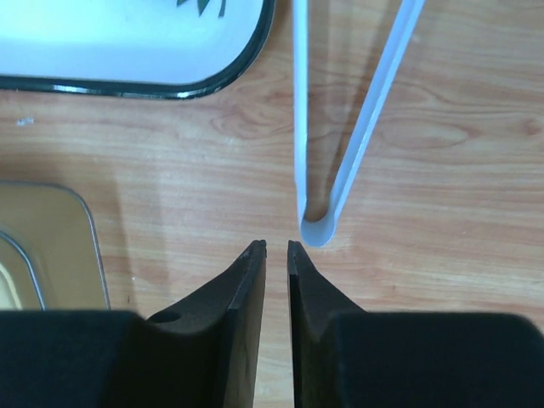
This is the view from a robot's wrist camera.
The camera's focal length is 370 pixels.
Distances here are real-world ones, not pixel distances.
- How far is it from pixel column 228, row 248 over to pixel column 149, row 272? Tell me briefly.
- Around 2.1 inches, point to point.
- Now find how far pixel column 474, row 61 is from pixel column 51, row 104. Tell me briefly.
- roughly 8.3 inches
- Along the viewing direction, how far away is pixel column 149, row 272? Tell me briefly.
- That's 9.0 inches.
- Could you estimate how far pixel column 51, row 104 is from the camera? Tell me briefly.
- 7.5 inches.
